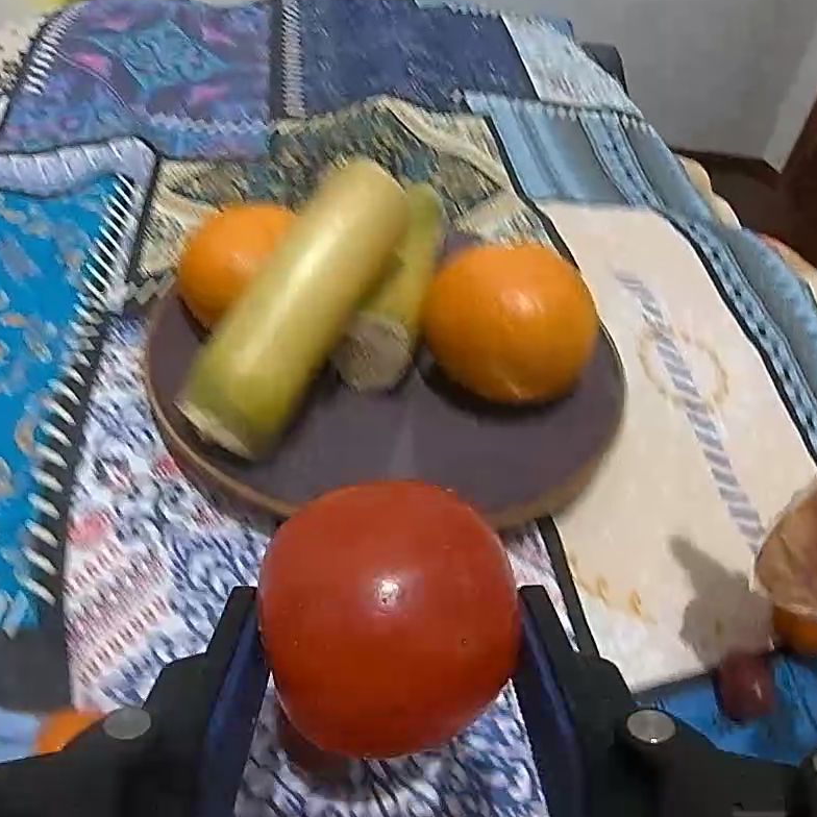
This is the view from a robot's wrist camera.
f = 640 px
Question: Depth of the small orange fruit at pixel x=509, y=320 from the viewer? Use inches. Just the number.
Answer: 9.0

Question: Estimate the small orange fruit at pixel x=509, y=320's real width, not how big it looks in the image. Use inches. Just the number.
Answer: 2.7

Question: Need depth of the red tomato at pixel x=388, y=602 from the camera. Use inches. Just the number.
Answer: 3.6

Question: What's the depth to the dark reddish fruit at pixel x=746, y=672? Use inches. Just the number.
Answer: 7.5

